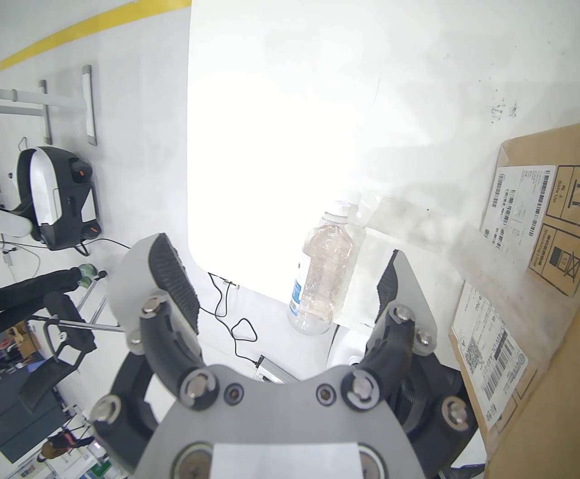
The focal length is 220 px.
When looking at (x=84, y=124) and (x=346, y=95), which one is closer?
(x=346, y=95)

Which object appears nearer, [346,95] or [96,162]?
[346,95]

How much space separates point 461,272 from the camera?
0.250 meters

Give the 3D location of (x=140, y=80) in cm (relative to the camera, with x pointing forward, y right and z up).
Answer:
(109.7, -76.3, 86.0)

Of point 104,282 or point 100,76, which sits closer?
point 100,76

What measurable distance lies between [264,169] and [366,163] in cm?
13.9

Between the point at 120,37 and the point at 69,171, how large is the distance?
86.4 centimetres

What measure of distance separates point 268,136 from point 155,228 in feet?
4.304

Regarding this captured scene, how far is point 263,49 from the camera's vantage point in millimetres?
269

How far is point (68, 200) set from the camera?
131.2cm

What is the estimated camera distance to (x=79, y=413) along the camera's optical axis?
3.539 meters

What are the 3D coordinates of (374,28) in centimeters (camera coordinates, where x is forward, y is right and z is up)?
(21.8, 10.0, 23.0)

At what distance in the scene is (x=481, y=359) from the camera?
0.170m

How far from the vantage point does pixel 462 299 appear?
0.830ft

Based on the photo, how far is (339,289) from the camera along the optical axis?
0.948ft

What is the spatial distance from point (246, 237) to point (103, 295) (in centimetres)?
209.6

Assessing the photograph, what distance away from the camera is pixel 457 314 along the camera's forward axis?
260mm

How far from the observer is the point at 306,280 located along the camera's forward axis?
0.273 m

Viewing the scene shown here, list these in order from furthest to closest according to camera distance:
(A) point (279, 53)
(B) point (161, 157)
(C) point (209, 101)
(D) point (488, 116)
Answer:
(B) point (161, 157) > (C) point (209, 101) > (A) point (279, 53) > (D) point (488, 116)

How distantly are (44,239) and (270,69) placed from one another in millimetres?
1846

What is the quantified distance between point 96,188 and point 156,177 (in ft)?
2.077

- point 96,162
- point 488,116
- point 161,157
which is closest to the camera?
point 488,116

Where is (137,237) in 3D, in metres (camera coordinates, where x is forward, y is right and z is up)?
(1.440, -0.985, 0.027)
